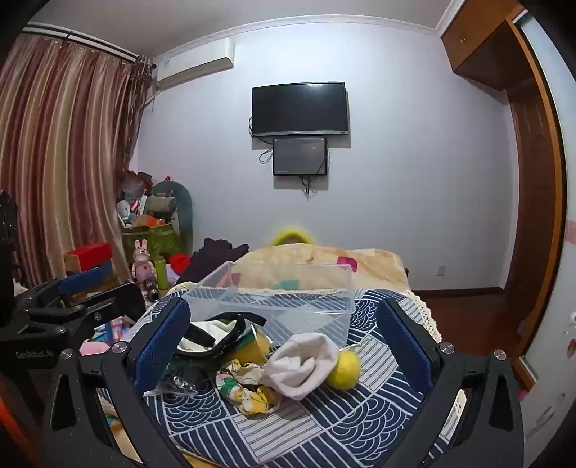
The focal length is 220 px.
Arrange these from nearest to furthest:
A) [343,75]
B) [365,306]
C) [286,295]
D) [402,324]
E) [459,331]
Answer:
[402,324], [365,306], [286,295], [459,331], [343,75]

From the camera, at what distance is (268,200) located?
1.732 metres

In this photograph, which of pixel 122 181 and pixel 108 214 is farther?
pixel 122 181

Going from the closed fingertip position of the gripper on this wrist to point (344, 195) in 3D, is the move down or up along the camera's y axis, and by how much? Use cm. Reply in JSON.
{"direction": "up", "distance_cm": 36.3}

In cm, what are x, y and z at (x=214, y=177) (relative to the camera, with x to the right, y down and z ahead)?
(-57.8, -52.5, 178.4)

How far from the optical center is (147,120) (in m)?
1.804

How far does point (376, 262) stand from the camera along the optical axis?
874mm

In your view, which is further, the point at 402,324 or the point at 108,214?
the point at 108,214

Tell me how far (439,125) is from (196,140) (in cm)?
208.2

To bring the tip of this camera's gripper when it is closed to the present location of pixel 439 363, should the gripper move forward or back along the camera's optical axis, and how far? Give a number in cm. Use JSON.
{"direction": "back", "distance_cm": 7.1}

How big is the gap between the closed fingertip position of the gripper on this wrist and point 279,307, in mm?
161

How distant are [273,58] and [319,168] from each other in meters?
1.099

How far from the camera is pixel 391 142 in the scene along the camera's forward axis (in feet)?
4.664

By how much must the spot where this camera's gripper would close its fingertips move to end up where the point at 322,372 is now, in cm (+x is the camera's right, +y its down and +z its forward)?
(3.9, 10.0, 6.8)

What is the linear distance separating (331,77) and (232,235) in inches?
61.52

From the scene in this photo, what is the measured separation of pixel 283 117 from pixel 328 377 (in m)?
1.665

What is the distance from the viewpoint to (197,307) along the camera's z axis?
31.4cm

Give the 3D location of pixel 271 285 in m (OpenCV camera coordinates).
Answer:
(-0.022, 0.098, 0.464)

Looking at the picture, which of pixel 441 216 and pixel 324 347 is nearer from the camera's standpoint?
pixel 324 347

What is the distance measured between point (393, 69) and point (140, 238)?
97.14 inches

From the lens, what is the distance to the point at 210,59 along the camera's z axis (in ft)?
4.613

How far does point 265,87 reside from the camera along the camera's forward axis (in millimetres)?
1459

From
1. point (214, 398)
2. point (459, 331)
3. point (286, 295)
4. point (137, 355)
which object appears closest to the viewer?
point (137, 355)

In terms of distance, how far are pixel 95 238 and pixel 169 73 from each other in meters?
1.680

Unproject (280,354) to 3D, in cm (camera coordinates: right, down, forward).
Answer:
(-0.2, 11.5, 20.3)

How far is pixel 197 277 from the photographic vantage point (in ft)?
2.768

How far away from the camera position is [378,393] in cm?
19.4
